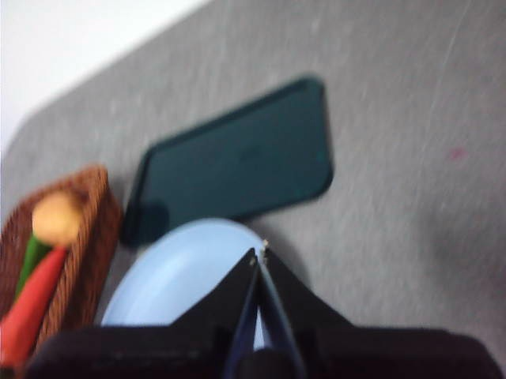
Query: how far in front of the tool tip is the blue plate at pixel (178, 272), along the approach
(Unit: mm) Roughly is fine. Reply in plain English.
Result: Approx. 188 mm.
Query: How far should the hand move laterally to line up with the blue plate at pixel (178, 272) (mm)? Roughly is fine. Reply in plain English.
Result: 79 mm left, approximately.
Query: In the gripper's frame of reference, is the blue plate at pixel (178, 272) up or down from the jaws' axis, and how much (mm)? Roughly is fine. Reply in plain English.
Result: It's 128 mm down.
